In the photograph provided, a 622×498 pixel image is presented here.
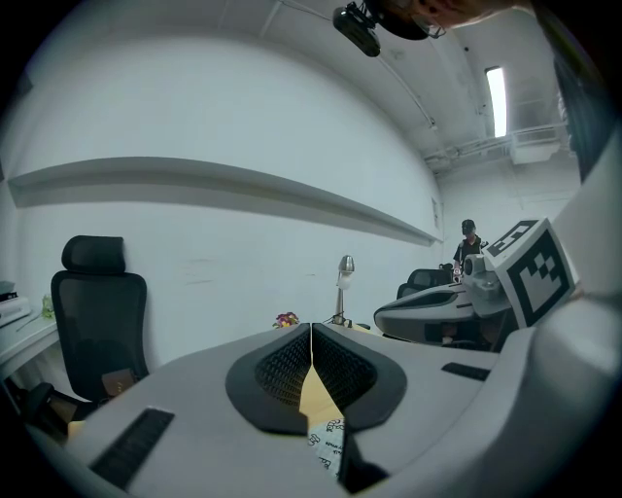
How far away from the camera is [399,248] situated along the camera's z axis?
1.588 m

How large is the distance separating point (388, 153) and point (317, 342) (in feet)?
6.170

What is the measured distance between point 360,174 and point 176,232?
121.6 centimetres

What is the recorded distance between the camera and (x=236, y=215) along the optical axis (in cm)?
69.8

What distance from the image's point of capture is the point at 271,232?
2.624ft

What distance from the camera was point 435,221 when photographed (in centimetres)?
222.8

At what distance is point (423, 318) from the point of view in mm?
107

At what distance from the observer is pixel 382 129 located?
1340mm

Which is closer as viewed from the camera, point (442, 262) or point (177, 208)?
point (177, 208)

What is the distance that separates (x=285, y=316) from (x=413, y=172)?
2.428 meters

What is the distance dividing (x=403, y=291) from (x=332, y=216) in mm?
838

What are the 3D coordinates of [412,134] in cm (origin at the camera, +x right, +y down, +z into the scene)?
(171.7, -194.3, 178.9)

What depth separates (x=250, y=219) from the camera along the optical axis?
0.736 metres

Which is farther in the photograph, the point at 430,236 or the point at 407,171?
the point at 430,236

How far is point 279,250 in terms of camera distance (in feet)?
2.694

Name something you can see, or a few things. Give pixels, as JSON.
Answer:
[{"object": "pouch", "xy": [328, 441]}]

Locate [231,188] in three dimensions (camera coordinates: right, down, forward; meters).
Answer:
(-0.413, -0.324, 0.682)

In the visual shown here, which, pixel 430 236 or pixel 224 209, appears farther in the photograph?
pixel 430 236
